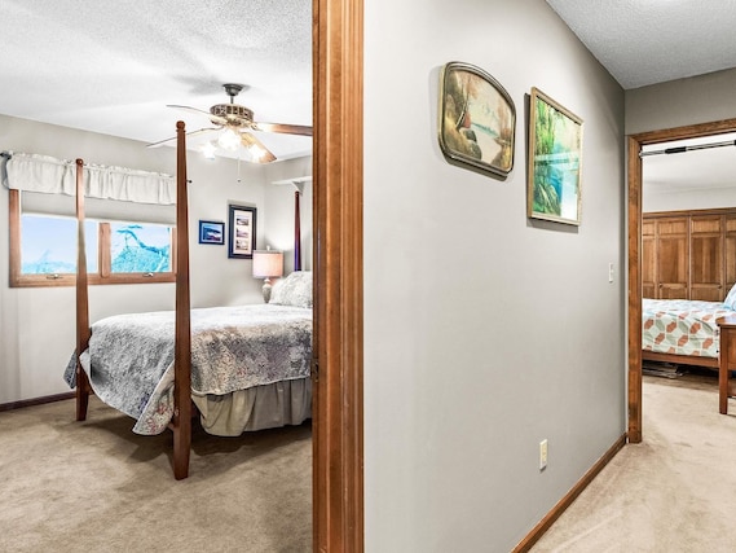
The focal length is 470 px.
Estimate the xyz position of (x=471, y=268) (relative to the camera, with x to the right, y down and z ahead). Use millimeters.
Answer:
(358, -27, 1606)

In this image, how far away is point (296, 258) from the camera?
5.41 metres

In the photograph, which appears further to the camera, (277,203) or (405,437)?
(277,203)

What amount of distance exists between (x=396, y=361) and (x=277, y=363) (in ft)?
6.72

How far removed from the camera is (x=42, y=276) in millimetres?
4247

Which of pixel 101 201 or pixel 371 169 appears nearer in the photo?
pixel 371 169

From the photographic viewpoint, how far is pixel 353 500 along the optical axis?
1167mm

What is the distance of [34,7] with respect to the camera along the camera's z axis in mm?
2353

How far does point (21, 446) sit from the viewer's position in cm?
316

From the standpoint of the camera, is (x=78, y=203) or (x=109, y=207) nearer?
(x=78, y=203)

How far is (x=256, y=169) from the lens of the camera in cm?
578

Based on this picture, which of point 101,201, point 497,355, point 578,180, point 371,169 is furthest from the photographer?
point 101,201

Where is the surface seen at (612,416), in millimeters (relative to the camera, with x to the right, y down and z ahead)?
(1538, 878, 2899)

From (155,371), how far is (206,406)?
1.21ft

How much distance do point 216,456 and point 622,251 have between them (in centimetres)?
296

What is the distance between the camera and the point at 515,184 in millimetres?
1860

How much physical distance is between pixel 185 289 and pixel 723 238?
24.2ft

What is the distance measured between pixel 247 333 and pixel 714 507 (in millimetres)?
2753

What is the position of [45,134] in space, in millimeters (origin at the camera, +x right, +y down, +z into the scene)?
(-2879, -1273, 4262)

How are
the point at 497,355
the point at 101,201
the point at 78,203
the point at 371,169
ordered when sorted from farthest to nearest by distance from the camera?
the point at 101,201 > the point at 78,203 > the point at 497,355 > the point at 371,169

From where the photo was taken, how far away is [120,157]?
469 cm

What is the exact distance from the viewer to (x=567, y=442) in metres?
2.27

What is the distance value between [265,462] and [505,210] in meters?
2.09
